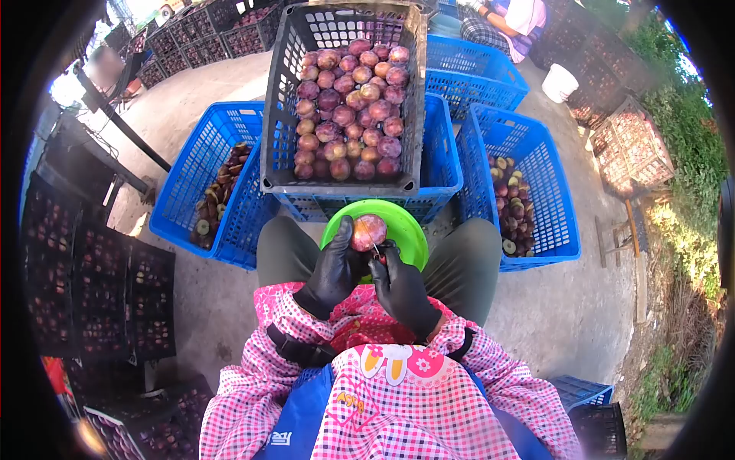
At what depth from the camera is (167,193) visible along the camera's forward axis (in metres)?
0.58

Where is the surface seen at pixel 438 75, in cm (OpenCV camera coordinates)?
(22.8, -61.3, 72.1)

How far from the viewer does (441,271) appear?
0.47m

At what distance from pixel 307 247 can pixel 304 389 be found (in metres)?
0.33

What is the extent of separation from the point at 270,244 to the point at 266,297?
118 mm

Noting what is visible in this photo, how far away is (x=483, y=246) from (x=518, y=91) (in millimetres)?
847

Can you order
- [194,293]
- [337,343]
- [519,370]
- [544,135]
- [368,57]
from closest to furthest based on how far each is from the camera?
[519,370], [337,343], [368,57], [544,135], [194,293]

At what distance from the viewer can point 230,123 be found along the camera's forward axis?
75.7cm

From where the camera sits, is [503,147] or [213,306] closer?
[213,306]

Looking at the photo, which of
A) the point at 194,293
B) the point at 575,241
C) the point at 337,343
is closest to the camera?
the point at 337,343

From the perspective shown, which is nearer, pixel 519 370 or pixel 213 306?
pixel 519 370

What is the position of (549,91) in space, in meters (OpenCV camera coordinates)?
(1.192, -1.007, 1.075)

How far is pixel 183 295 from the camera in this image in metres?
0.74

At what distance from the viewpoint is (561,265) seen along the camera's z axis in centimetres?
86.2

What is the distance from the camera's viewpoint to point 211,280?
77.6 centimetres

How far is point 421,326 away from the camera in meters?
0.33

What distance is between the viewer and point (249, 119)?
780mm

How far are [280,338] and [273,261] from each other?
0.21 m

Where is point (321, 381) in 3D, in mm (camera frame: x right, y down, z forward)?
(-68, 173, 236)

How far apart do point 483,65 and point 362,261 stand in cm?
125.3

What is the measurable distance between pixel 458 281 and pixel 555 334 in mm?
797

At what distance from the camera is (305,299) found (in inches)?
13.02
